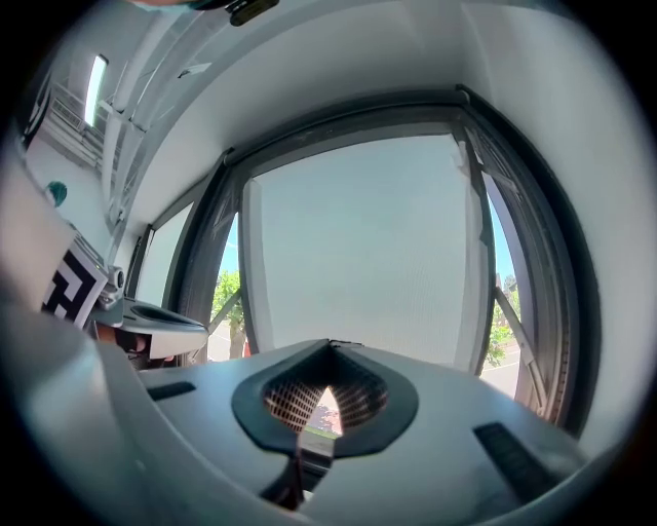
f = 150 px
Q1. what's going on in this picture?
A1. a fisheye view from a gripper facing a dark-framed window with a pale panel tilted open, with green trees visible outside.

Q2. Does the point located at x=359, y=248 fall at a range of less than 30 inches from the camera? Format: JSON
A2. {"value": true}

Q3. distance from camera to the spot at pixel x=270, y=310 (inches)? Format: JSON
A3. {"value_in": 21.3}

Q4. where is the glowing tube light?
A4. up on the ceiling, near the pipes

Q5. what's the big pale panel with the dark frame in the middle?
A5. a window

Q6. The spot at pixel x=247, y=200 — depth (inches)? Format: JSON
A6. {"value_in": 22.0}

